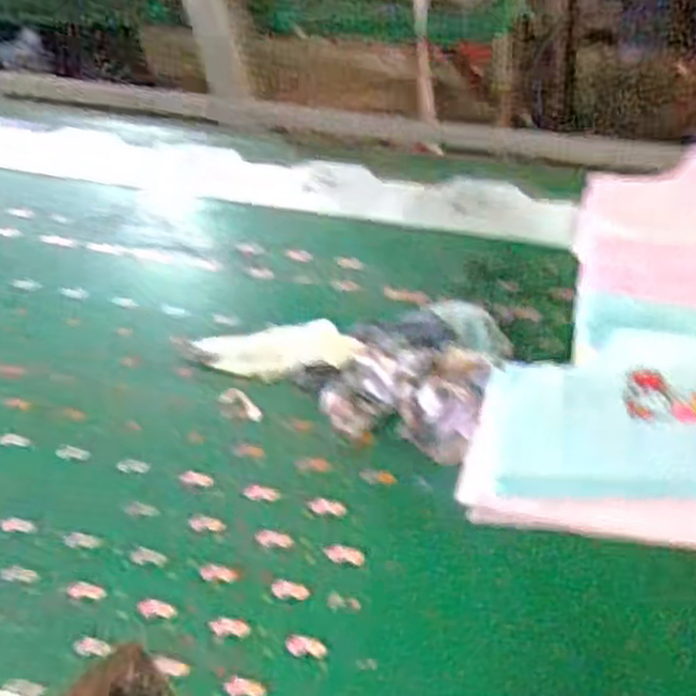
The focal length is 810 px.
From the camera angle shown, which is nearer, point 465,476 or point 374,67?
point 465,476

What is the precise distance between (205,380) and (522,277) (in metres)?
0.432

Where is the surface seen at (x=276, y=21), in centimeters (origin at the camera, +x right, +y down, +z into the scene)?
(-16.6, -80.0, 211.1)

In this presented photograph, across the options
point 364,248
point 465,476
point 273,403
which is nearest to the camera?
point 465,476

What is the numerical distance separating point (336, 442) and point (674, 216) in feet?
1.478

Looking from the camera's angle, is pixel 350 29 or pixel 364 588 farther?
pixel 350 29

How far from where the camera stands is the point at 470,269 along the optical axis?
1091mm

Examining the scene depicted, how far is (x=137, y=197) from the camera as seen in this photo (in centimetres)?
147.8

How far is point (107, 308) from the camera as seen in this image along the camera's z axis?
1204 millimetres

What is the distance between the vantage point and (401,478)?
2.894 ft

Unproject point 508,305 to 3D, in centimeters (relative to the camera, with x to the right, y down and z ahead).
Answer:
(21.6, -5.7, 108.0)

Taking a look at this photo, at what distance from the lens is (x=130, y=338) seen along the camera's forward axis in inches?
45.53

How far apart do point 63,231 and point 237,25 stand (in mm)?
1003

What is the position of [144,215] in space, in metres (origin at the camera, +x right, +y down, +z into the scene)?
(-0.320, -0.210, 1.389)

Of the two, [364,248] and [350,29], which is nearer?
[364,248]

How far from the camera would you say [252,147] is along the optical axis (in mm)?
2100

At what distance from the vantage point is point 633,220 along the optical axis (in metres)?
0.863

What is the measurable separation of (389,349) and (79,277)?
53.7 centimetres

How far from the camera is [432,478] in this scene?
872mm

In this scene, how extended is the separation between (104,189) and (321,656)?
40.17 inches

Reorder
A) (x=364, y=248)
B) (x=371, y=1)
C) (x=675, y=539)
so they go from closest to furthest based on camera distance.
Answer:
(x=675, y=539) < (x=364, y=248) < (x=371, y=1)

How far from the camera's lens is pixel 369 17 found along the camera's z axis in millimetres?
1992

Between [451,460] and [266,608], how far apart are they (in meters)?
0.248
